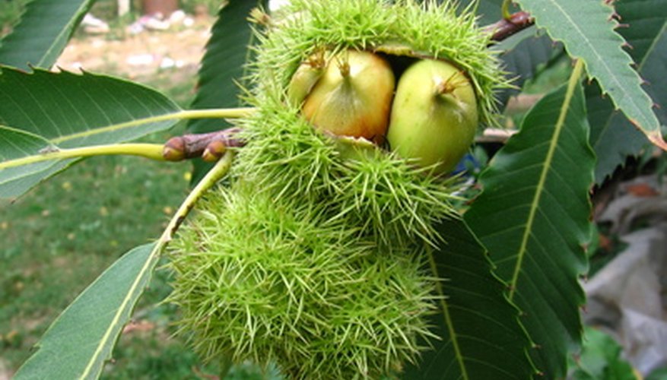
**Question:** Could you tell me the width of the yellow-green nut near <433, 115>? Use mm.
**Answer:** 20 mm

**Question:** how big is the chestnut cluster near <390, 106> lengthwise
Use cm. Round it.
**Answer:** 5 cm

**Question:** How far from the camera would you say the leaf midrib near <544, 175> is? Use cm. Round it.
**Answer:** 33 cm

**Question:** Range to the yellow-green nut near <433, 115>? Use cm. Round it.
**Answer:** 28 cm

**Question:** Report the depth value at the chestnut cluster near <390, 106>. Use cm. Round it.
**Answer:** 29 cm

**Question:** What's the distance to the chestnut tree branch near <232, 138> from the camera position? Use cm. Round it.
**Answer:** 31 cm

